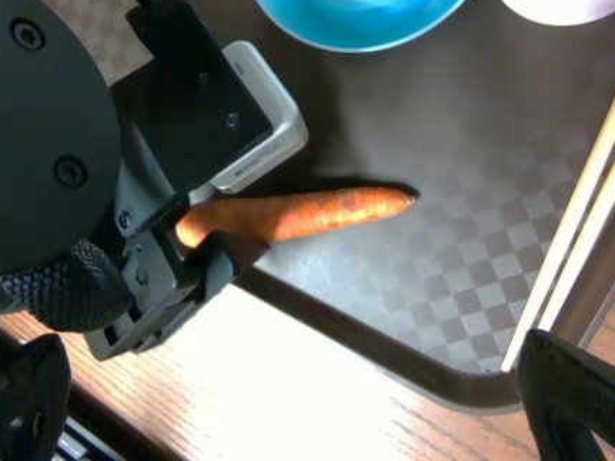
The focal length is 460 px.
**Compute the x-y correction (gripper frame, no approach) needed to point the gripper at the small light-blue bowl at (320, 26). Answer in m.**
0.018m to the right, 0.055m up

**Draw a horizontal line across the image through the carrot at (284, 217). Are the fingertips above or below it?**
below

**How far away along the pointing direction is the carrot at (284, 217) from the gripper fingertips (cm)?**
roughly 15.5cm

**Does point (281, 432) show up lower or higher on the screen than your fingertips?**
lower

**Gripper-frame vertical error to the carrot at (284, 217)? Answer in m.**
0.041m down

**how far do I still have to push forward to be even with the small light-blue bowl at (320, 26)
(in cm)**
roughly 17.3cm

